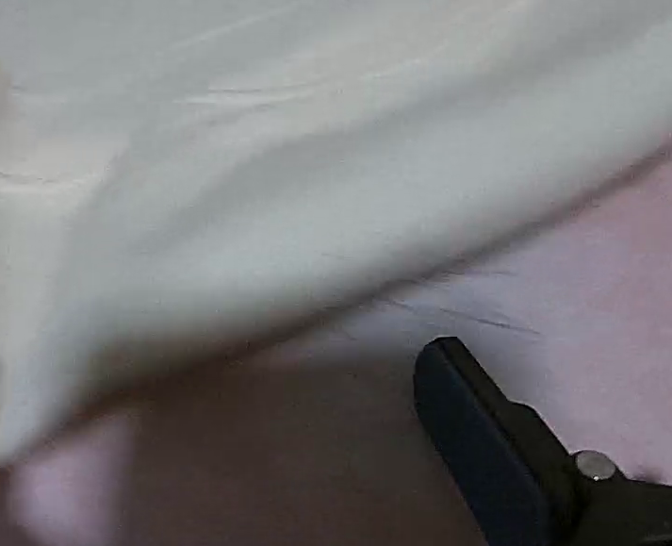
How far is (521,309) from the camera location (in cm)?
13.8

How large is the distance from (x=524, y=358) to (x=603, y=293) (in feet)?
0.093

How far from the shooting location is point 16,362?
129 millimetres

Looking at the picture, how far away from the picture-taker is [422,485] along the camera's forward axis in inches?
4.60

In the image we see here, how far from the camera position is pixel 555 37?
18.2cm

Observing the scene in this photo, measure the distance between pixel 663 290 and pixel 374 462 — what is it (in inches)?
3.32

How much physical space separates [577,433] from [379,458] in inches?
1.75

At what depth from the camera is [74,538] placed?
0.369 ft

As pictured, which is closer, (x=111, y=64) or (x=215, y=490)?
(x=215, y=490)

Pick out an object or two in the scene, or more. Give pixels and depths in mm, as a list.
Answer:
- cream hoodie (320, 36): 205 mm

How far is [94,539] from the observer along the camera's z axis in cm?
11.3

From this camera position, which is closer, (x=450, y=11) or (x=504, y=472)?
(x=504, y=472)

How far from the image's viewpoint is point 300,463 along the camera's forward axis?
122 millimetres

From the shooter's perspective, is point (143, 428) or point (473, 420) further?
point (143, 428)

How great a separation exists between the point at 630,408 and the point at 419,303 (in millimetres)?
59

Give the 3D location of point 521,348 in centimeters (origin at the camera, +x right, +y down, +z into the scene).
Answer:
(4.5, 1.9, 13.2)

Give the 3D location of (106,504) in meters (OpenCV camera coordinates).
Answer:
(-0.048, 0.055, 0.117)

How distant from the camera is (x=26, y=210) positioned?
0.155 m
